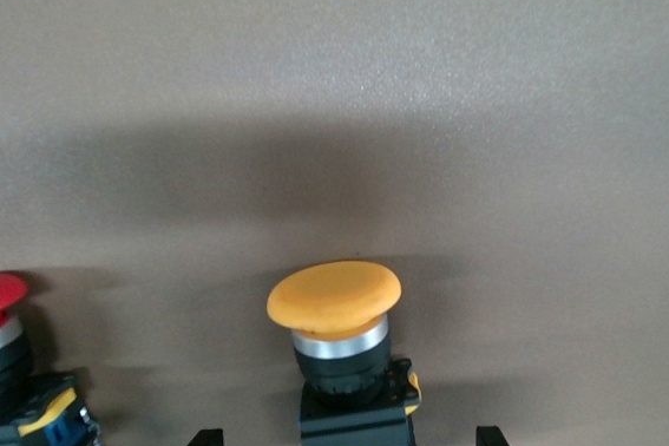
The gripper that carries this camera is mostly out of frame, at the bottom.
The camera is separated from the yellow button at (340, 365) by fourteen centimetres.
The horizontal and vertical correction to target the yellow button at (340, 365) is zero centimetres left and three centimetres up.
